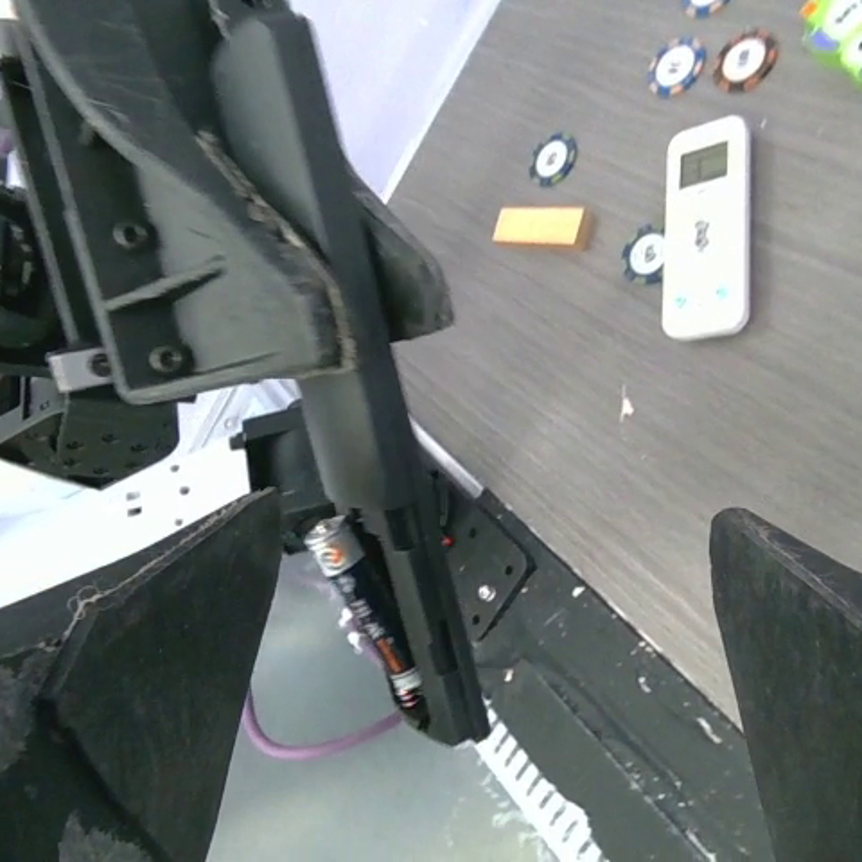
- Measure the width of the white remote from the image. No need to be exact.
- 5 cm
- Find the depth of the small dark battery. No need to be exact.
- 17 cm
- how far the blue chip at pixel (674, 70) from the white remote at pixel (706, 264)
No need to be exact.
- 16 cm
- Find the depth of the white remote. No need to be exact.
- 44 cm
